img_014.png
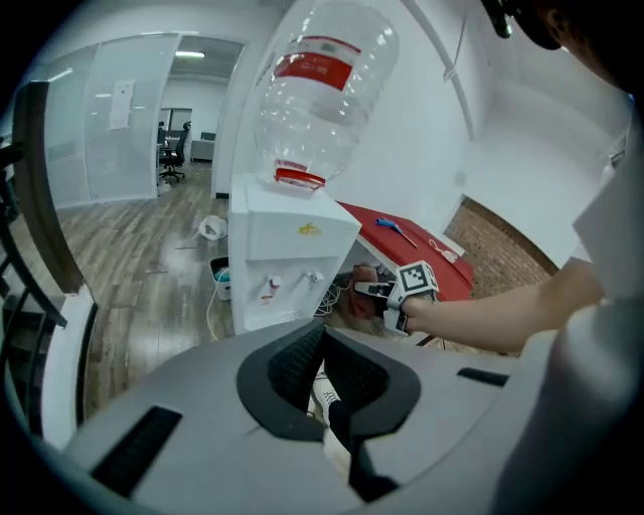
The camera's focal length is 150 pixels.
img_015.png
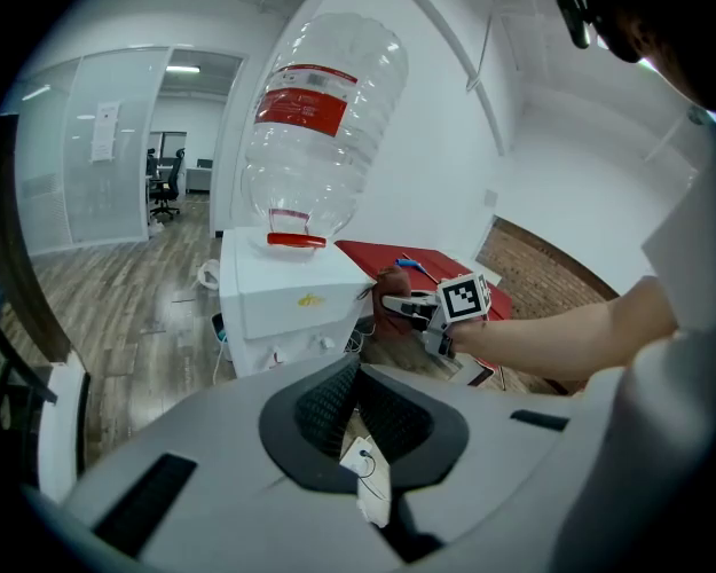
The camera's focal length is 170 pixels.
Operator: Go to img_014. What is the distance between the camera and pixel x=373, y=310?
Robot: 363 mm.
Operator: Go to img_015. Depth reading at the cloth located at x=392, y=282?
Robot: 341 mm.
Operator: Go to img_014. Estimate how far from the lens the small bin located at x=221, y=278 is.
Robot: 812 mm.
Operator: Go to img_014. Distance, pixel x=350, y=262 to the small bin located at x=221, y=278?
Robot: 1003 mm.
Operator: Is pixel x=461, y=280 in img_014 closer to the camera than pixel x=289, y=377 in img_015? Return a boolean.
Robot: False
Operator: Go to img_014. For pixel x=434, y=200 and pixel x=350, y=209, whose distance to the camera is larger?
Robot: Pixel x=434, y=200.
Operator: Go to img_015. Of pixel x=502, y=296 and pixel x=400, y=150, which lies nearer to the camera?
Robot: Pixel x=400, y=150.
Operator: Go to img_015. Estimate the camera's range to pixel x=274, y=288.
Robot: 244 mm.
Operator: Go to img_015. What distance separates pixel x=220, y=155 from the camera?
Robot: 1335 mm.
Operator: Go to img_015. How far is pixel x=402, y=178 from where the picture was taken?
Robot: 831 mm.
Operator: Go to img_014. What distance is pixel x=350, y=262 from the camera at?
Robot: 1328 mm.
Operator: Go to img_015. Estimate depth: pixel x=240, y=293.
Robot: 214 mm.
